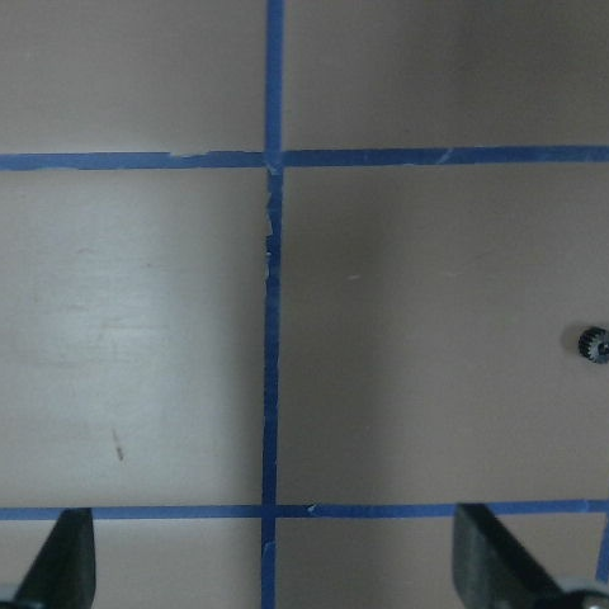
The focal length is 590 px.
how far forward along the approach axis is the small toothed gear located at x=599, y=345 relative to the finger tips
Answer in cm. That'd be 22.4cm.
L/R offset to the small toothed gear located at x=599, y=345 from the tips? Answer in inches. Close to 9.0in right.
